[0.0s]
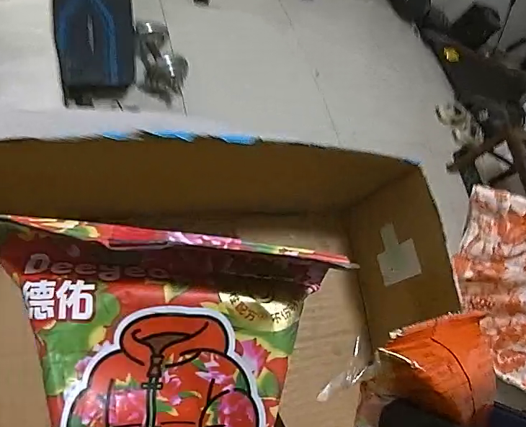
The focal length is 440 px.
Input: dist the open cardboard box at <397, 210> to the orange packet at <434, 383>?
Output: 0.247 m
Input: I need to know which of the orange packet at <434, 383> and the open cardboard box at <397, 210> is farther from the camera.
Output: The open cardboard box
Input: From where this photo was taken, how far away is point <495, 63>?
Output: 2.825 m
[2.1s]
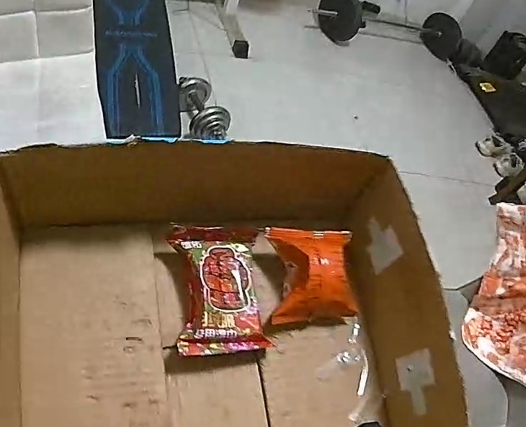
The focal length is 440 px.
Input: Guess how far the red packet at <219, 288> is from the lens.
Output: 0.365 m
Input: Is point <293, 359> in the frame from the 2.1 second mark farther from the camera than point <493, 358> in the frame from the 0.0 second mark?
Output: No
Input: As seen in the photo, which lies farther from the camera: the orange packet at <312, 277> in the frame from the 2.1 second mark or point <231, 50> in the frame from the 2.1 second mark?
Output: Point <231, 50> in the frame from the 2.1 second mark
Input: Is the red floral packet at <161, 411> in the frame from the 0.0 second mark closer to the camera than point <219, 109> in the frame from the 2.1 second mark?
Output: Yes
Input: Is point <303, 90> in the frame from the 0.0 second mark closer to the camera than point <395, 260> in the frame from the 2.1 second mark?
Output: No
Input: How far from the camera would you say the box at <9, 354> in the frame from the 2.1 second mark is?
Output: 0.273 m
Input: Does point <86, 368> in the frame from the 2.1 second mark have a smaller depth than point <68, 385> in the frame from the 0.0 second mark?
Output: No
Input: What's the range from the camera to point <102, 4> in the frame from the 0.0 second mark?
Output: 1.242 m
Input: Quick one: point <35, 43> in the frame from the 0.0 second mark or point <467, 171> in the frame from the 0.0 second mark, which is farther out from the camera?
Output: Point <467, 171> in the frame from the 0.0 second mark
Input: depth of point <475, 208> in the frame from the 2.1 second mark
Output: 1.862 m
